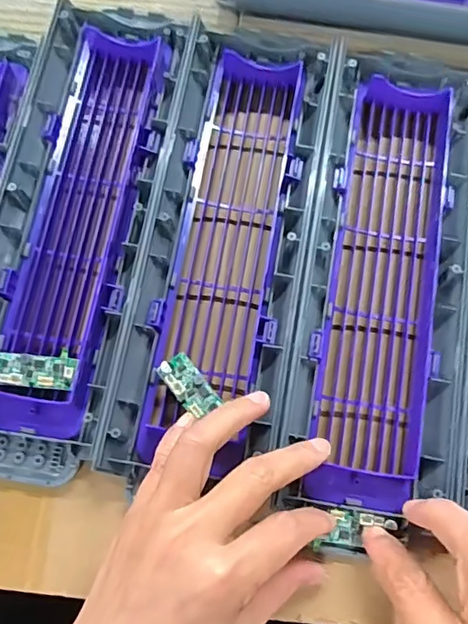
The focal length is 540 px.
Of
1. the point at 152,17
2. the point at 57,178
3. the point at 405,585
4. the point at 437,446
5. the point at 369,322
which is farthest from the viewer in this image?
the point at 152,17

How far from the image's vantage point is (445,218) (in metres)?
0.310

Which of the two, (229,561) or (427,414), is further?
(427,414)

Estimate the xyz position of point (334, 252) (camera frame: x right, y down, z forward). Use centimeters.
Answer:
(5.6, -3.0, 30.3)

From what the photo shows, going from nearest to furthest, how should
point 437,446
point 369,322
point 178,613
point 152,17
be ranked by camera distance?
point 178,613
point 437,446
point 369,322
point 152,17

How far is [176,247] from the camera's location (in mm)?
312

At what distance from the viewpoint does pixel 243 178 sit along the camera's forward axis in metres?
0.336

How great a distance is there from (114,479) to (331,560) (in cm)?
12.0

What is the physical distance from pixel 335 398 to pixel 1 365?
0.175m

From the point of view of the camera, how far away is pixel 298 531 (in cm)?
21.4

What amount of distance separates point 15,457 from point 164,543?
121mm

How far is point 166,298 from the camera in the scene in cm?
29.8

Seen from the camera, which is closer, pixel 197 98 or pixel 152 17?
pixel 197 98

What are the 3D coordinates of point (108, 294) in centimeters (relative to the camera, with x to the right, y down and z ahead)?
(-6.6, -0.7, 29.6)

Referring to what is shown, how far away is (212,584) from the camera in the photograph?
0.182 m

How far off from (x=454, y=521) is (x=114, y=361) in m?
0.174

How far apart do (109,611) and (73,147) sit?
0.260 meters

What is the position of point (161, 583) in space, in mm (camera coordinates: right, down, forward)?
(-27, 102, 192)

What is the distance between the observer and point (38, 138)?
0.336 metres

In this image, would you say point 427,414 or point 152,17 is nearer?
point 427,414

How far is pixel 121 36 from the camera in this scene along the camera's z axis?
0.371 meters

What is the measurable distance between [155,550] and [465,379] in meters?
0.174

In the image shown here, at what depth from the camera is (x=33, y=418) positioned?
28.2cm
